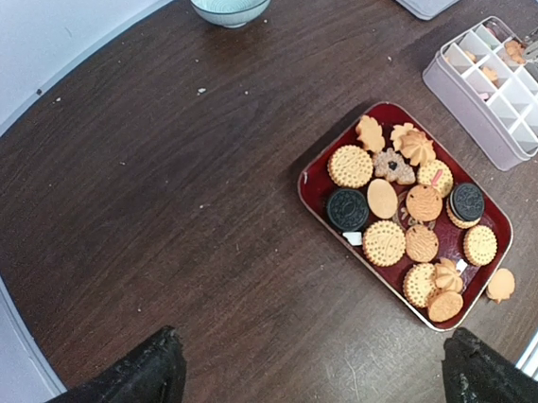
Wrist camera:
If the white divided box at column 517, row 110 were dragged vertically to the bottom of the photo, would the bottom-left quarter contain it?
no

If you read the photo like a line of Hebrew text, does the white divided box at column 517, row 110 come before or after the middle?
before

